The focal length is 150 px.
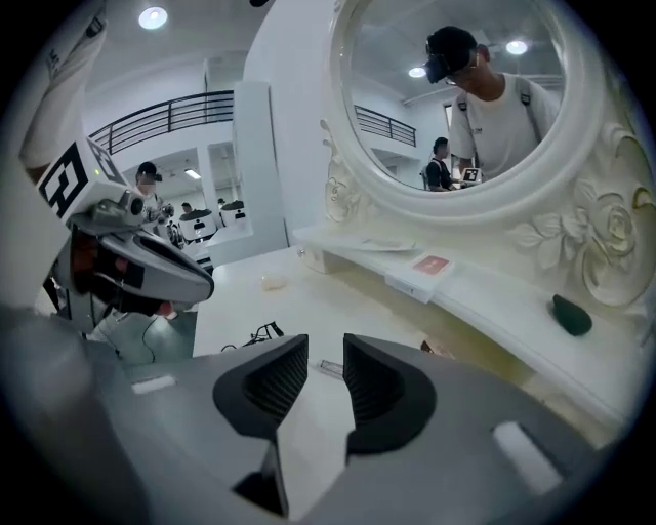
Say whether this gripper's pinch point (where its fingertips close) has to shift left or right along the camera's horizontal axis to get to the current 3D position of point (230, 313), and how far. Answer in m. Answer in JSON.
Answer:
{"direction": "left", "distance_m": 0.179}

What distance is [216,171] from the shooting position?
298.0 cm

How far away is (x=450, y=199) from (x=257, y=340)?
338mm

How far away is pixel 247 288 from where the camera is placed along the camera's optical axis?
0.35m

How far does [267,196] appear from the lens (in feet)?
3.39

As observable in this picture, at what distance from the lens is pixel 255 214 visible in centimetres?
103.8

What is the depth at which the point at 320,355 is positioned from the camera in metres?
0.18

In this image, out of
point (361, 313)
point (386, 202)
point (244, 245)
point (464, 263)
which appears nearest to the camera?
point (464, 263)

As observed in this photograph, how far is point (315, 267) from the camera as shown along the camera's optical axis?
40.3 cm

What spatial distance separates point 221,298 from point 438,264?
41.5 cm

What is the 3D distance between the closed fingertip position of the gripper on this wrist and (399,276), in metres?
0.10

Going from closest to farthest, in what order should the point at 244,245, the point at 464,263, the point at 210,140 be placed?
the point at 464,263 < the point at 244,245 < the point at 210,140

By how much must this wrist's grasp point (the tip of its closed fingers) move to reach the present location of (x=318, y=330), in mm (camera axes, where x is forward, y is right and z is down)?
(116, -2, 56)

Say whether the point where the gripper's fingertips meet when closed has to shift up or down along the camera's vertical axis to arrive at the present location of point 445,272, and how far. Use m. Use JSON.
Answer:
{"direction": "up", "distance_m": 0.039}

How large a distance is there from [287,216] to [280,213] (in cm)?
9.4

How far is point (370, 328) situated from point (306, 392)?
124 mm

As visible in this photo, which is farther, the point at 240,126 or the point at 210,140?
the point at 210,140

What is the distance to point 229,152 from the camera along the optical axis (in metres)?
2.87

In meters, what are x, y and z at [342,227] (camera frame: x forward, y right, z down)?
(0.439, 0.054, -0.092)

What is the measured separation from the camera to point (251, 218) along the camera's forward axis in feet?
3.39

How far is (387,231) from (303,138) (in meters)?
0.60

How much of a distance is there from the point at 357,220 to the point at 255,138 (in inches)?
41.09

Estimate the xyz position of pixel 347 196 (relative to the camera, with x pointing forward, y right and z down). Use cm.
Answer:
(38.6, 6.2, -16.4)

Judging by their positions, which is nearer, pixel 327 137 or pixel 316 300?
pixel 316 300

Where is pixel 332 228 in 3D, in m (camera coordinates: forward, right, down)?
(0.474, 0.026, -0.096)

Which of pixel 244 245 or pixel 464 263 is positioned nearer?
pixel 464 263

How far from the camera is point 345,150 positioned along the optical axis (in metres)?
0.33
